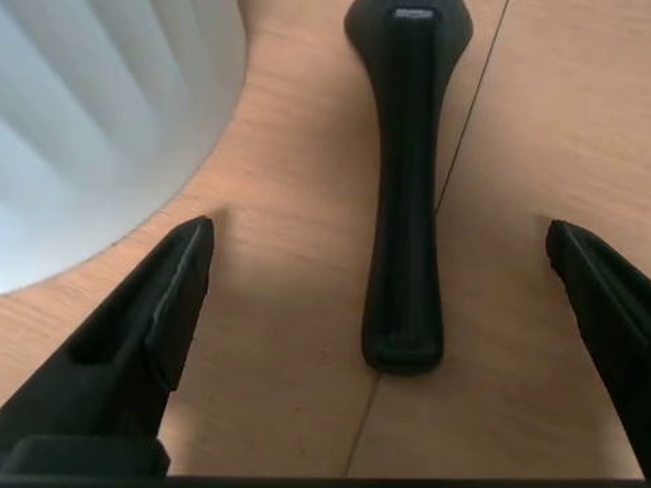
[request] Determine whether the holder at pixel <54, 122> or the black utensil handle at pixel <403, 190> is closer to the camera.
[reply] holder
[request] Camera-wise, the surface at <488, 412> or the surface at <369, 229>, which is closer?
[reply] surface at <488, 412>
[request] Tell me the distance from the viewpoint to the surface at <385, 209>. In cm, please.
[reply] 13.8
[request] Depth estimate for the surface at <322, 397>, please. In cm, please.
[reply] 12.9
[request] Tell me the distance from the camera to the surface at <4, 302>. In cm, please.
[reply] 14.5
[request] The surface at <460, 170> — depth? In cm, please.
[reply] 14.9
